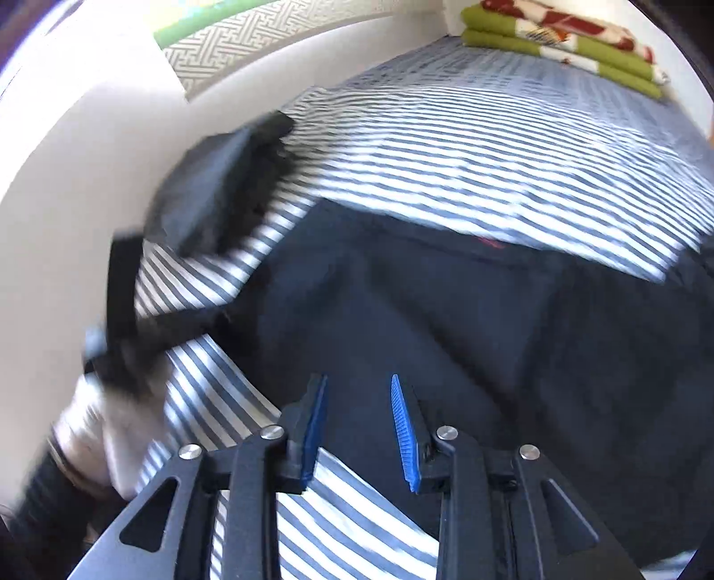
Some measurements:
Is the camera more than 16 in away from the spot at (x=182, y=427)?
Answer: no
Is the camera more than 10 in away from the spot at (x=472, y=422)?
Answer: no
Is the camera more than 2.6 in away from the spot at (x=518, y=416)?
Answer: yes
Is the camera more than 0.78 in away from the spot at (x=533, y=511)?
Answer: yes
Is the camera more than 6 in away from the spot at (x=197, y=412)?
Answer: yes
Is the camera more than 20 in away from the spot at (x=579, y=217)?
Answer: no
